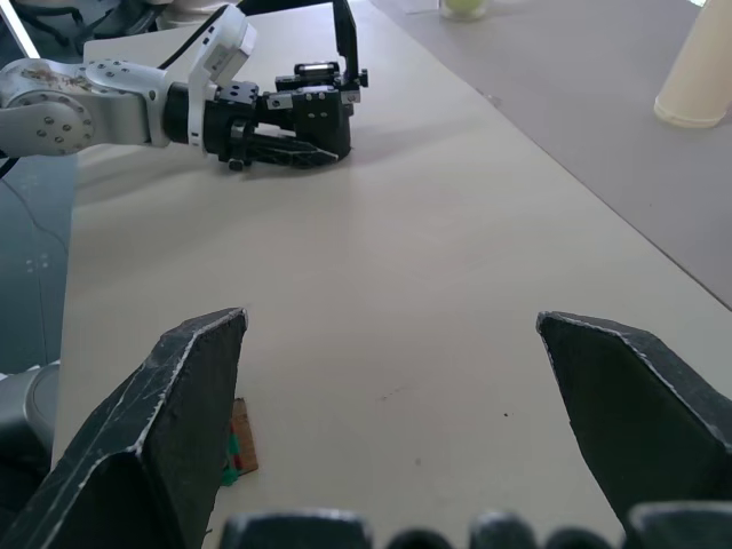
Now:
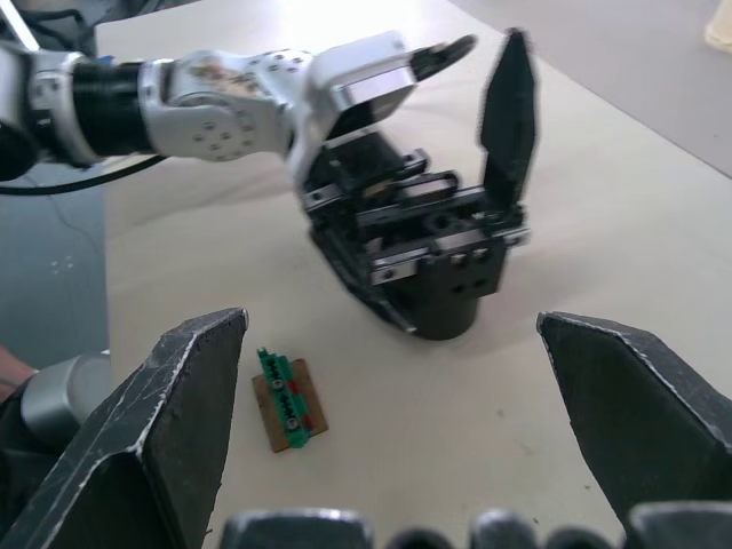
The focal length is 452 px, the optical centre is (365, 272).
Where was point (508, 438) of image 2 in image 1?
[420, 487]
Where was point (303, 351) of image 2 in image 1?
[244, 391]
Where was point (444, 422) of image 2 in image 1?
[364, 468]
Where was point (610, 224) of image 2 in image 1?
[542, 286]
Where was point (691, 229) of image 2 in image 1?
[614, 296]
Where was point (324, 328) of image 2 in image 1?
[266, 370]
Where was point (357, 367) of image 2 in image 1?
[292, 410]
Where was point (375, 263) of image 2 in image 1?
moved
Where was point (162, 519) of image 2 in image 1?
on the gripper
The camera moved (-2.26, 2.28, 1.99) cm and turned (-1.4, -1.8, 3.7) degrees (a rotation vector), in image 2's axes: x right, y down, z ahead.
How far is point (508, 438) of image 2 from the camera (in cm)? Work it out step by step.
Match in image 1: (420, 487)
Lens distortion: small
Corrected for the turn = (420, 487) rotated by (1.4, 1.8, -3.7) degrees = (447, 470)
Parallax in x = 447 − 508 = -61 px
Pixels from centre = 447 − 365 = 82 px
Depth = (focal length × move right − pixels from centre × move ahead) ÷ parallax = (452 × (-2.26) − 82 × 1.99) ÷ (-61) = (-1021.52 − 163.18) ÷ (-61) = -1184.7 ÷ (-61) = 19.4 cm
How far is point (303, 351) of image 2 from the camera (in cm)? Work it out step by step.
Match in image 1: (244, 391)
Lens distortion: small
Corrected for the turn = (244, 391) rotated by (1.4, 1.8, -3.7) degrees = (267, 385)
Parallax in x = 267 − 303 = -36 px
Pixels from centre = 267 − 365 = -98 px
Depth = (focal length × move right − pixels from centre × move ahead) ÷ parallax = (452 × (-2.26) − (-98) × 1.99) ÷ (-36) = (-1021.52 − (-195.02)) ÷ (-36) = -826.5 ÷ (-36) = 23.0 cm
